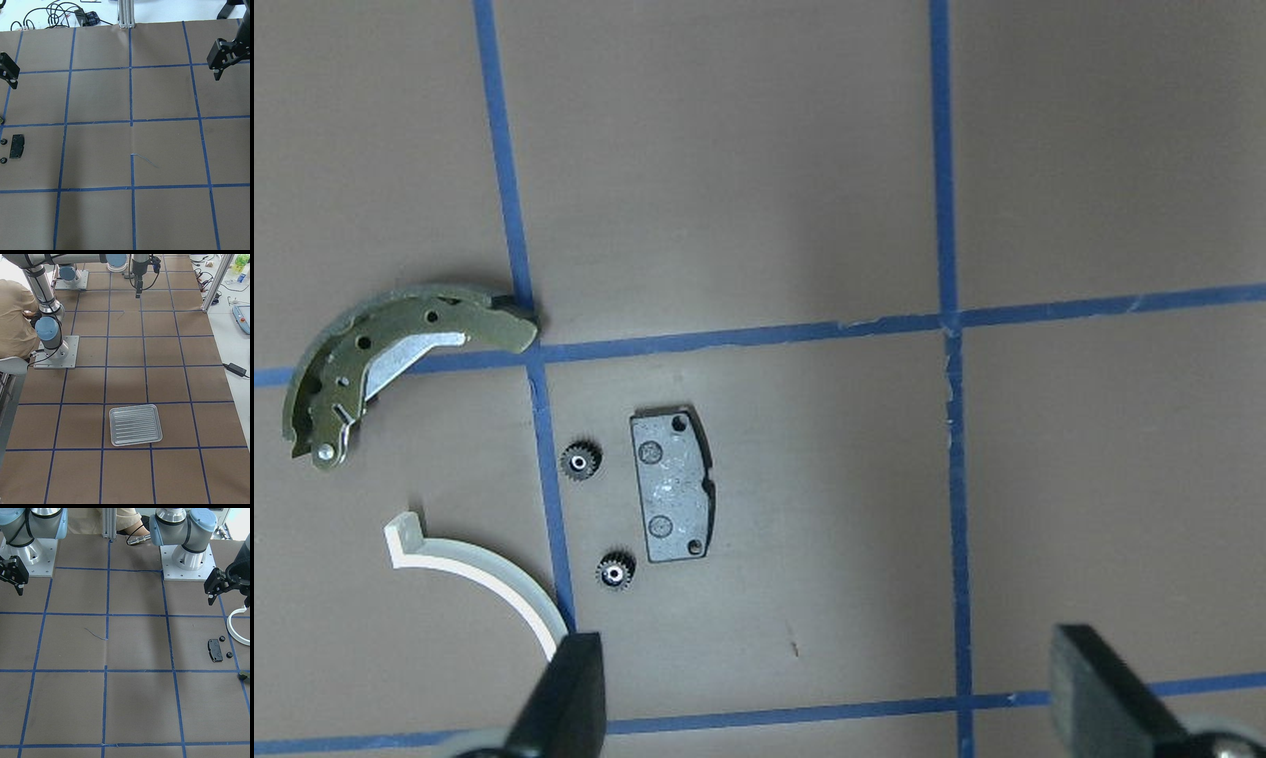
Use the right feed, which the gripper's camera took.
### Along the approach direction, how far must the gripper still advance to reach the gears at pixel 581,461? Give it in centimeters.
26.4

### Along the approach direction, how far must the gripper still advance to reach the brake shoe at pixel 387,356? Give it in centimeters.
25.2

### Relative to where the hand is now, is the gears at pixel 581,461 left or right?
left

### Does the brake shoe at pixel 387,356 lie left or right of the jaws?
left

